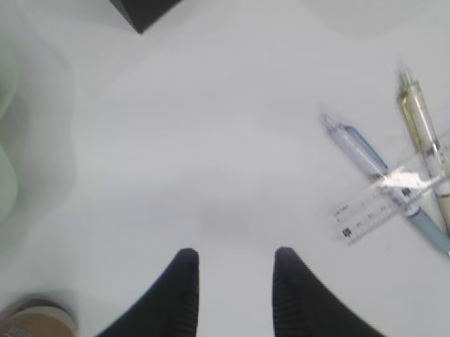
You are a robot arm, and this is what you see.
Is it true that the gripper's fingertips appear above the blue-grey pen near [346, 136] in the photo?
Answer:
No
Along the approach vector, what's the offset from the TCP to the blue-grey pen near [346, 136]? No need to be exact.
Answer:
16 centimeters
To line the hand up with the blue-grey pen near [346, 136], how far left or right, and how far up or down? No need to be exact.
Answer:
Right: 8 centimeters and up: 0 centimeters
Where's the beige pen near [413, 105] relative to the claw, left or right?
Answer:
Right
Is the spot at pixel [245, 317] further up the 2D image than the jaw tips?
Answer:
No
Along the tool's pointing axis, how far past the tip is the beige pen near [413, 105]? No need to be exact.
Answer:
17 centimeters
